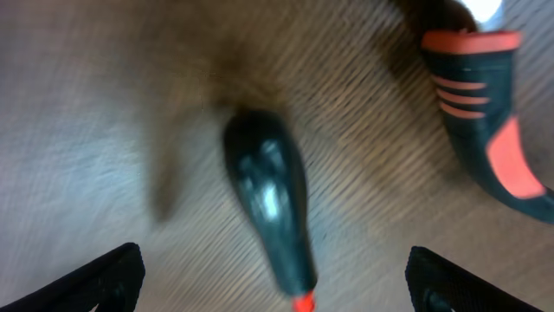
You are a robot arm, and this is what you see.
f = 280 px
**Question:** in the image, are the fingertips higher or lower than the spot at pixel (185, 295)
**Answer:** higher

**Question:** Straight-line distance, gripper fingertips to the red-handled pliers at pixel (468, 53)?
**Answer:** about 80 millimetres

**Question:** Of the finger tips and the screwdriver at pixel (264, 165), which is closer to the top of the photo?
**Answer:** the screwdriver at pixel (264, 165)

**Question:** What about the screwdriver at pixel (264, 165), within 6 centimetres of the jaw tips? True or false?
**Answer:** true

